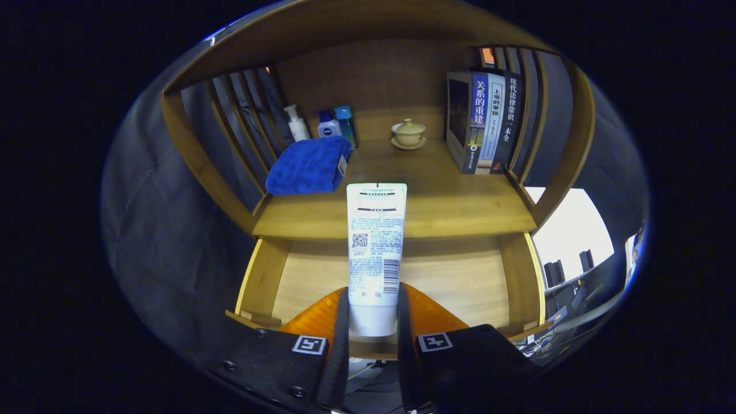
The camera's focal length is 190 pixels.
- How far does the open drawer seen at <460, 276> lie from the point of view of this shot? Measure in inches. Roughly is fine. Return JSON.
- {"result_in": 13}
- Assess if the spot at <323, 104> is at a larger distance from the camera than the spot at <252, 148>. Return JSON.
- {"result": true}
- As seen in the photo, which lies farther from the camera: the blue towel seen at <308, 167> or the white tube seen at <375, 253>? Return JSON.
- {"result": "blue towel"}
- From the camera, how far is the spot at <283, 103>? Measure in inches. Roughly is fine. Return JSON.
- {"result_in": 15}
- Where along the depth axis is the spot at <298, 84>, counting from the camera? Measure in inches. Roughly is fine. Return JSON.
- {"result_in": 14}
- Relative to the camera, is the spot at <465, 259> nearer than the spot at <519, 217>? Return JSON.
- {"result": false}
- what depth is the spot at <472, 191> at
Measure in inches. Roughly is fine. Return JSON.
- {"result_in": 12}
